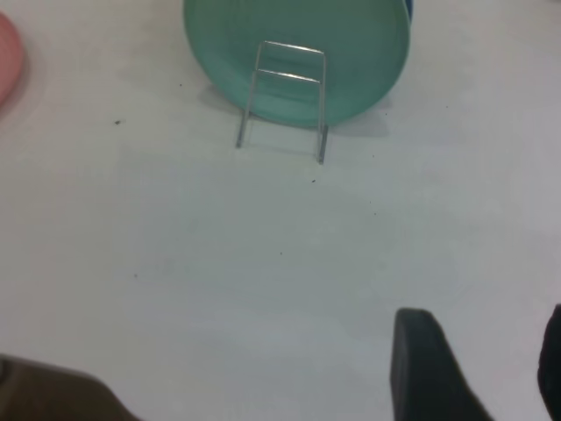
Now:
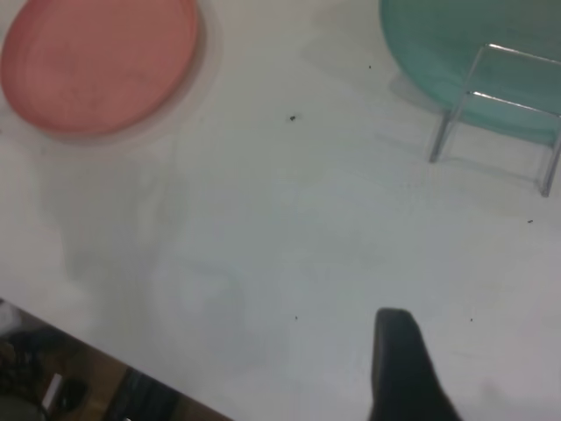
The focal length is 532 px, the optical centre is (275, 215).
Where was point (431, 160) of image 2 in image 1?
[237, 146]
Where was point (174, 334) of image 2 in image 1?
[14, 310]
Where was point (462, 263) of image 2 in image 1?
[269, 215]
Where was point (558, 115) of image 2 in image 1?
[321, 105]
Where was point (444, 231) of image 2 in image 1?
[254, 194]
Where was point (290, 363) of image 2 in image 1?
[135, 313]
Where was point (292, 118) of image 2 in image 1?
[117, 122]
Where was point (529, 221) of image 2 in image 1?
[313, 181]
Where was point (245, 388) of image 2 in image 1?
[93, 343]
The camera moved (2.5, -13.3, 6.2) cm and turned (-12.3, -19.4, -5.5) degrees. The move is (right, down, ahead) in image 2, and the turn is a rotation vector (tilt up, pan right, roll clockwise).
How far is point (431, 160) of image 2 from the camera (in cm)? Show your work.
Same point in image 1: (237, 146)
Lens distortion: small
With the camera's turn undone = (237, 146) rotated by (12.3, 19.4, 5.5) degrees = (438, 24)
Parallax in y = 24 − 160 = -136 px
Pixels from centre = 24 − 215 = -191 px
Depth = (focal length × move down − pixels from centre × move ahead) / parallax = (532 × (-13.3) − (-191) × 6.2) / (-136) = (-7075.6 − (-1184.2)) / (-136) = -5891.4 / (-136) = 43.3 cm
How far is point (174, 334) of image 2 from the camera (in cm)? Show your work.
Same point in image 1: (14, 310)
Lens distortion: small
With the camera's turn undone = (14, 310) rotated by (12.3, 19.4, 5.5) degrees = (212, 176)
Parallax in y = 176 − 334 = -158 px
Pixels from centre = 176 − 215 = -39 px
Depth = (focal length × move down − pixels from centre × move ahead) / parallax = (532 × (-13.3) − (-39) × 6.2) / (-158) = (-7075.6 − (-241.8)) / (-158) = -6833.8 / (-158) = 43.3 cm
